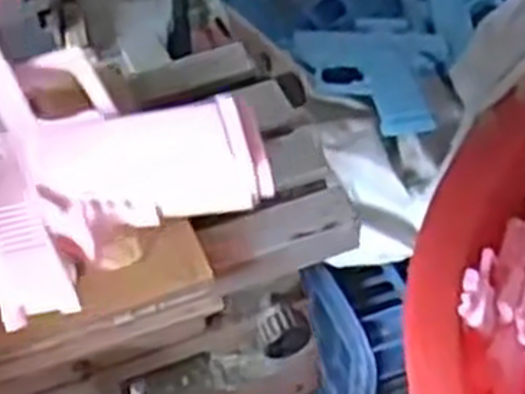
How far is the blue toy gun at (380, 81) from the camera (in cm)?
86.5
